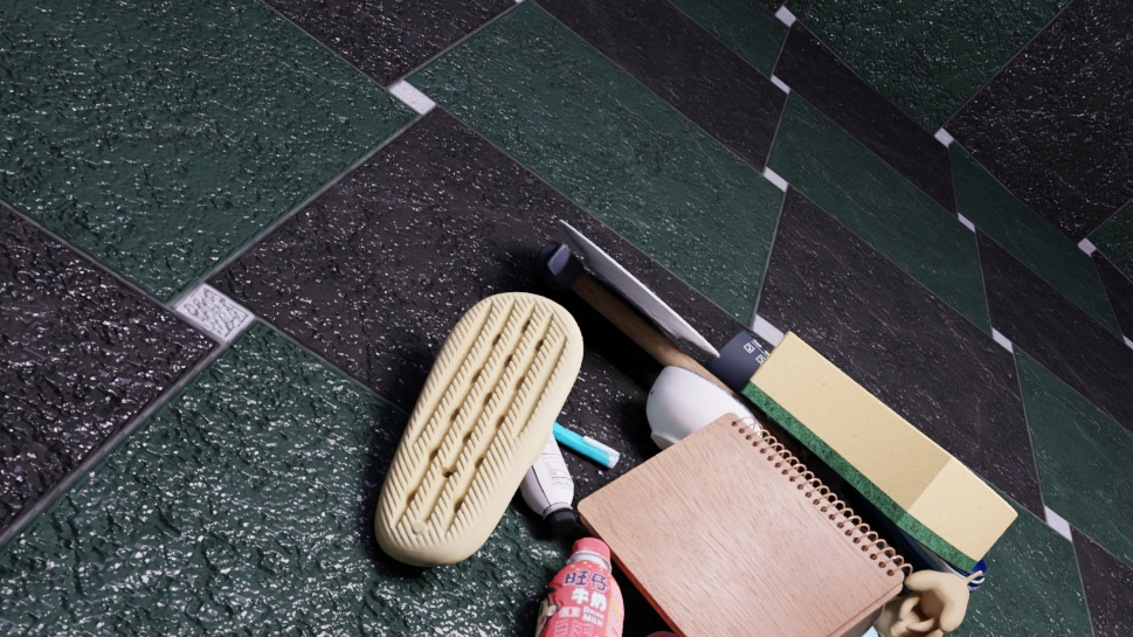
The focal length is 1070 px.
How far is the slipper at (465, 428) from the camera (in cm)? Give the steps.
Edges: (539, 295), (417, 566)
Actual span across the view ≈ 22.6 cm
Apparent span = √((539 - 417)² + (566 - 295)²) = 297 px
Distance = focal length · actual span / apparent span = 1070 · 22.6 / 297 = 81.4 cm
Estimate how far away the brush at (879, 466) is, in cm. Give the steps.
Edges: (764, 360), (992, 544)
Actual span across the view ≈ 28.5 cm
Apparent span = √((992 - 764)² + (544 - 360)²) = 293 px
Distance = focal length · actual span / apparent span = 1070 · 28.5 / 293 = 104.1 cm
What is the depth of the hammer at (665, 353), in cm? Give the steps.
Edges: (546, 244), (798, 459)
Actual span across the view ≈ 32.4 cm
Apparent span = √((798 - 546)² + (459 - 244)²) = 331 px
Distance = focal length · actual span / apparent span = 1070 · 32.4 / 331 = 104.7 cm
